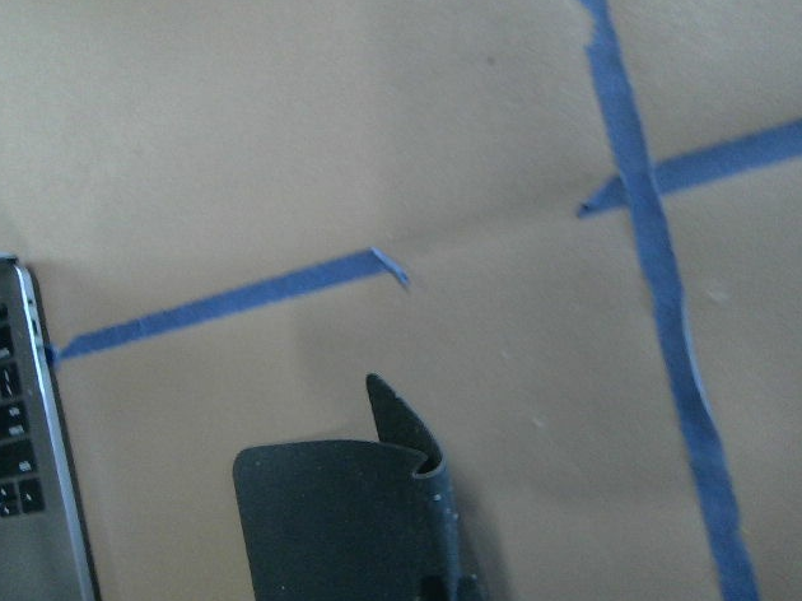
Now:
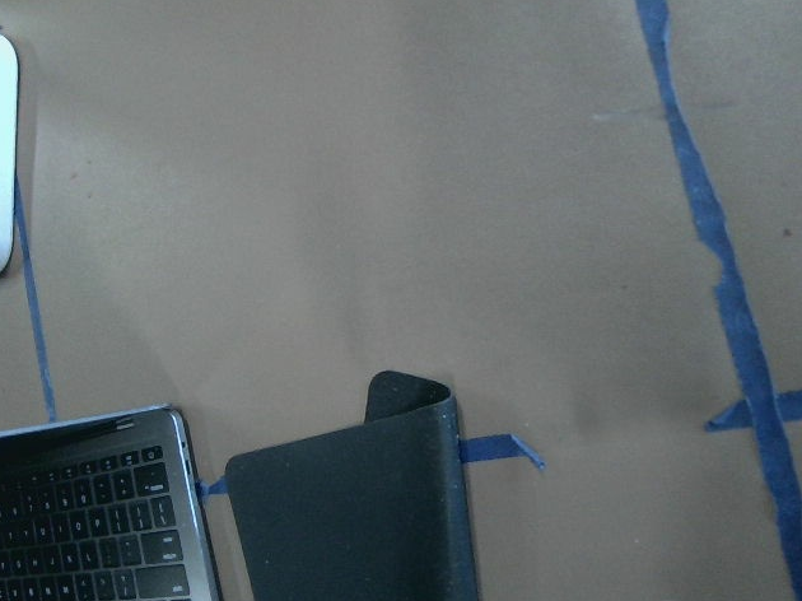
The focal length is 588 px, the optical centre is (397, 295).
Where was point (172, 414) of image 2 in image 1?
[17, 268]
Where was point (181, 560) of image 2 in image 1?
[28, 434]
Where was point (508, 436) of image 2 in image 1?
[369, 249]
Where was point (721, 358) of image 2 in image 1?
[593, 129]
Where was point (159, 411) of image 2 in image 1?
[4, 264]
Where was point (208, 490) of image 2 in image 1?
[59, 355]
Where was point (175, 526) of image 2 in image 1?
[21, 396]
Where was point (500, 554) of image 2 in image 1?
[361, 385]
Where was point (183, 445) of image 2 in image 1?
[30, 302]
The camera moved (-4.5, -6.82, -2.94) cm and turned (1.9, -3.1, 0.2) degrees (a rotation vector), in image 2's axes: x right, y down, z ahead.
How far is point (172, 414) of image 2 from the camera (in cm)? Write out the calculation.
Same point in image 1: (17, 268)
Lens distortion: small
Without the rotation = (17, 268) rotated by (-1.9, 3.1, -0.2) degrees = (61, 289)
Disparity in y = 289 - 414 = -125 px
Pixels from centre = 289 - 295 = -6 px
Depth = (focal length * move down - pixels from centre * move ahead) / disparity = (588 * (-6.82) - (-6) * (-2.94)) / (-125) = (-4010.16 - 17.64) / (-125) = -4027.8 / (-125) = 32.2 cm
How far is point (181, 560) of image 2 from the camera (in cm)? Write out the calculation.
Same point in image 1: (28, 434)
Lens distortion: small
Without the rotation = (28, 434) rotated by (-1.9, 3.1, -0.2) degrees = (69, 451)
Disparity in x = 69 - 181 = -112 px
Pixels from centre = 69 - 397 = -328 px
Depth = (focal length * move right - pixels from centre * move ahead) / disparity = (588 * (-4.5) - (-328) * (-2.94)) / (-112) = (-2646 - 964.32) / (-112) = -3610.32 / (-112) = 32.2 cm
